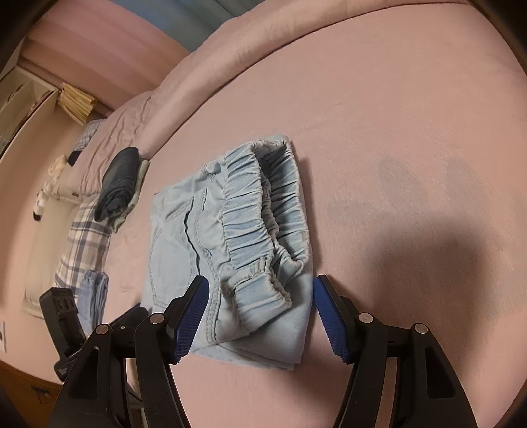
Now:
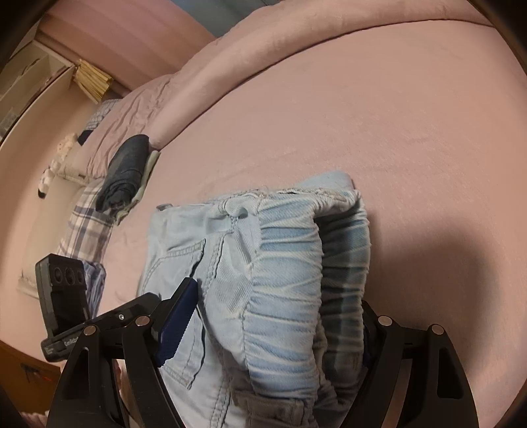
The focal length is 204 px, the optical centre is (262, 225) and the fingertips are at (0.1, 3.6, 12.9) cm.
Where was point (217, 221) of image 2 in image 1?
[201, 182]
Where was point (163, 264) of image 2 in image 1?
[164, 228]
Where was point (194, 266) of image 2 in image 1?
[186, 215]
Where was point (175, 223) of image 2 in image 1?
[171, 194]
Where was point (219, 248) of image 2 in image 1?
[204, 194]
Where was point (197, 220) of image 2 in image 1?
[187, 186]
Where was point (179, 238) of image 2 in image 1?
[174, 203]
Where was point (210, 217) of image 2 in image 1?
[196, 179]
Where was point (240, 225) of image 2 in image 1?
[216, 176]
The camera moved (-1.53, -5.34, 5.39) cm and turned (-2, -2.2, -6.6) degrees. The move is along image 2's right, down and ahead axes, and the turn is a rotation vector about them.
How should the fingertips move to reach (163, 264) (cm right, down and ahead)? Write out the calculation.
Match in image 1: (164, 228)
Lens distortion: too large to triangulate
Estimated depth ≈ 16.5 cm
Right of the camera ≈ -8.9 cm
Down from the camera ≈ 3.5 cm
Offset = (right, down, depth) - fingertips = (-8.9, 3.5, 16.5) - (0.1, 3.6, 12.9) = (-9.0, -0.1, 3.6) cm
Is that point where the fingertips would close? no
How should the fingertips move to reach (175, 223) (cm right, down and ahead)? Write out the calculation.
Match in image 1: (171, 194)
Lens distortion: too large to triangulate
Estimated depth ≈ 16.1 cm
Right of the camera ≈ -7.4 cm
Down from the camera ≈ -0.2 cm
Offset = (right, down, depth) - fingertips = (-7.4, -0.2, 16.1) - (0.1, 3.6, 12.9) = (-7.5, -3.8, 3.2) cm
Is that point where the fingertips would close? no
